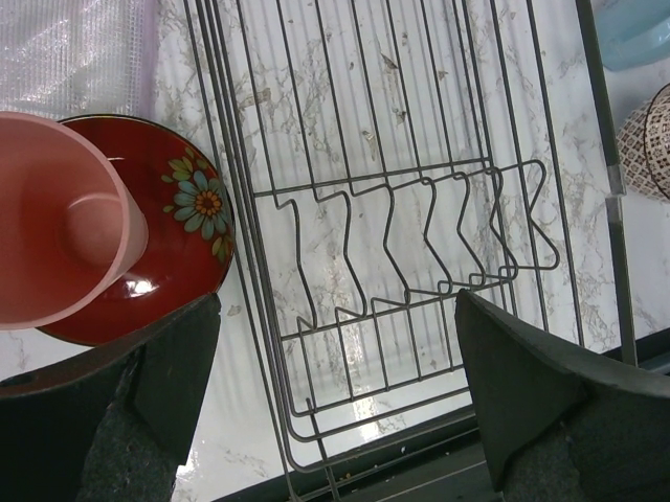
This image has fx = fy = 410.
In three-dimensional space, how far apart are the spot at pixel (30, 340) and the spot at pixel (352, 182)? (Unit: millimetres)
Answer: 261 mm.
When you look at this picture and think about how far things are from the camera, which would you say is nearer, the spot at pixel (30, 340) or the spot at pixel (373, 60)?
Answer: The spot at pixel (30, 340).
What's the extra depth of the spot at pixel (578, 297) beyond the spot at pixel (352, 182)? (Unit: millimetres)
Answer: 67 mm.
